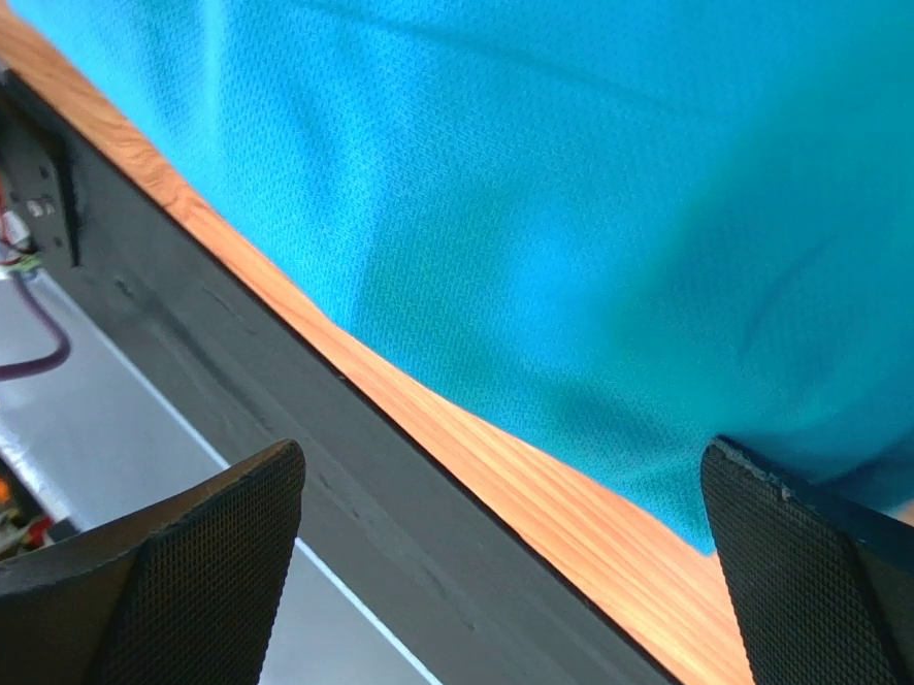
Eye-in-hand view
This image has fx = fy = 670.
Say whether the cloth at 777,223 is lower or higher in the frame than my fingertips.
higher
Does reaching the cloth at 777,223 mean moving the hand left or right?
right
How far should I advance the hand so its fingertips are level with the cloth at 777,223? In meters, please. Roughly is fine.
approximately 0.01 m
